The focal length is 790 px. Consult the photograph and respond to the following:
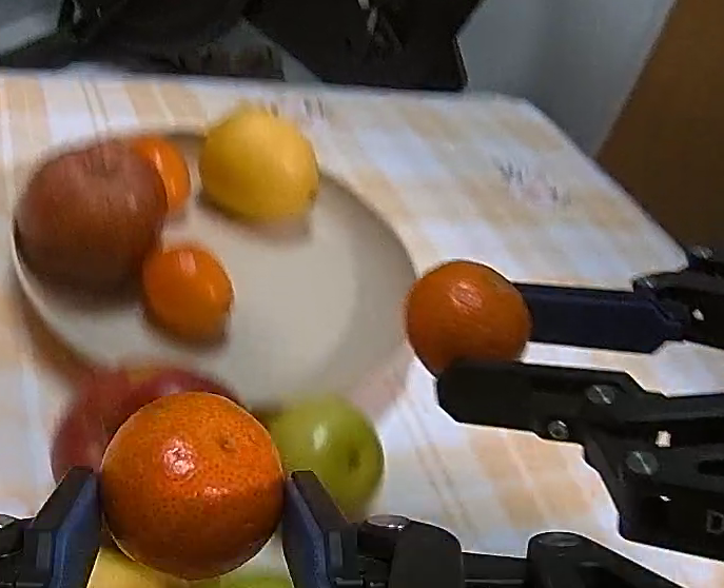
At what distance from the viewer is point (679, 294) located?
226 mm

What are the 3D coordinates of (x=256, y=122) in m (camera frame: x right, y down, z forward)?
(-0.052, -0.088, 0.395)

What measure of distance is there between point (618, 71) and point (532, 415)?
1.40 meters

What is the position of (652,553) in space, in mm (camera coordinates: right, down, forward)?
(145, 121, 346)

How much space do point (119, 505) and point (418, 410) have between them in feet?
0.78

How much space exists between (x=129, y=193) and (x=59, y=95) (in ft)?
0.65

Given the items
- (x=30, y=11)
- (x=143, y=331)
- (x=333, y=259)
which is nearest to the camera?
(x=143, y=331)

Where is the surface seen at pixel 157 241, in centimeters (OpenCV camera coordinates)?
(-8.8, -2.3, 33.3)

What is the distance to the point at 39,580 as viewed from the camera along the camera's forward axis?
3.72 inches

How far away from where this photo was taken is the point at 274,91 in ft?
1.85

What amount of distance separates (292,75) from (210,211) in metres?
1.22

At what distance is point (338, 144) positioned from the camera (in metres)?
0.53

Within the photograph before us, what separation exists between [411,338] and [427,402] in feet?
0.49

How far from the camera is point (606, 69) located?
1.44m

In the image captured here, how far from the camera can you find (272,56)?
1535mm

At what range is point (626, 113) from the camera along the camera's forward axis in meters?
0.90

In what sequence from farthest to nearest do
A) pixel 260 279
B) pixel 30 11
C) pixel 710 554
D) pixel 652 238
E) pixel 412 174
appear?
pixel 30 11 > pixel 652 238 > pixel 412 174 > pixel 260 279 > pixel 710 554

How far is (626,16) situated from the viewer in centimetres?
137.0

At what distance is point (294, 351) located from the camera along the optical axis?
0.36 metres

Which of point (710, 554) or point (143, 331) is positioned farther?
point (143, 331)

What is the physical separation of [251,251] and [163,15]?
3.781 ft

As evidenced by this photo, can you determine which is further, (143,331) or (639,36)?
(639,36)

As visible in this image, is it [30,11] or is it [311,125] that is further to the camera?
[30,11]
